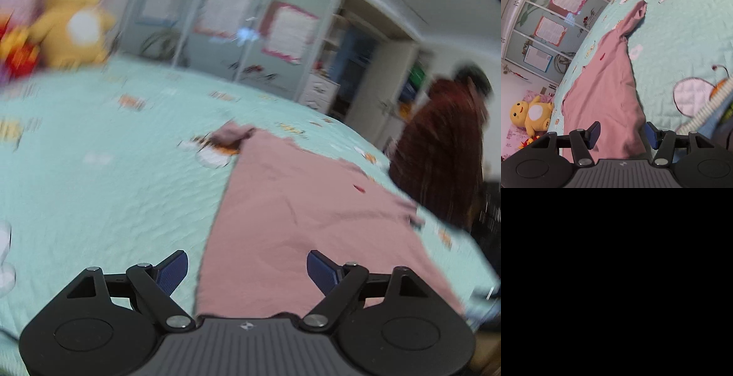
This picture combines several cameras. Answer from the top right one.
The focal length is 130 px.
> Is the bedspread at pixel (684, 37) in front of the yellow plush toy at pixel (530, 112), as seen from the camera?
Yep.
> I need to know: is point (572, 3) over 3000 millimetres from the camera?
Nope.
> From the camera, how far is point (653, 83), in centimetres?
I'd estimate 20.9 centimetres.
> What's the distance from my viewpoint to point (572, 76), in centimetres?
Roughly 105.4 centimetres.
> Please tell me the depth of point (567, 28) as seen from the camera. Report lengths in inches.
Looks like 83.5 inches.
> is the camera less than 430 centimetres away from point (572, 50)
Yep.
